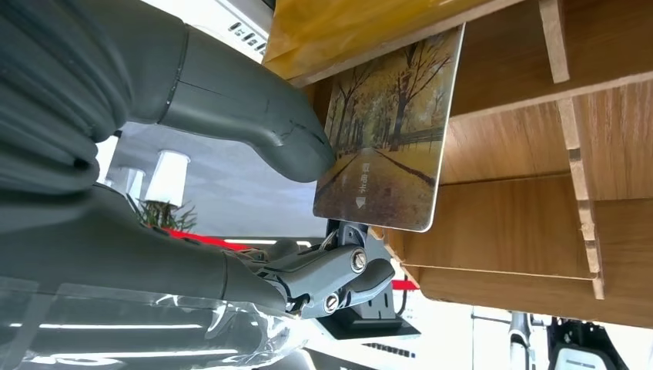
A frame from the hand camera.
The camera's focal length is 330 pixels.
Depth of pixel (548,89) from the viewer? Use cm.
8.1 cm

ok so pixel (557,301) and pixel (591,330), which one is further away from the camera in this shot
Pixel (591,330)

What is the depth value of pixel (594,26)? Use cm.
7.7 cm

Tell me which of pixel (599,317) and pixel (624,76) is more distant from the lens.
Pixel (599,317)

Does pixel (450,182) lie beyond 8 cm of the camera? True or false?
True

